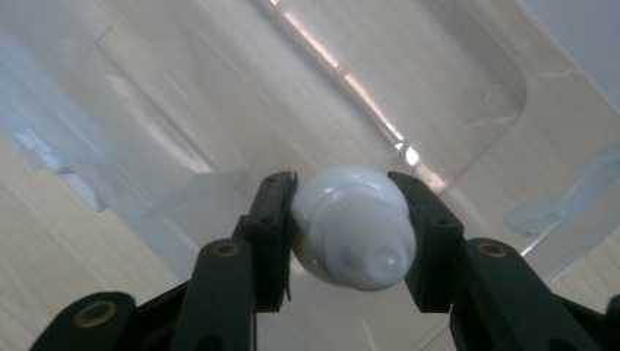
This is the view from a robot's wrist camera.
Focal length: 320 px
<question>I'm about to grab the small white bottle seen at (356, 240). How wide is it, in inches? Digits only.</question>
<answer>1</answer>
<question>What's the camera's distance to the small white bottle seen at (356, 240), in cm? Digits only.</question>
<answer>7</answer>
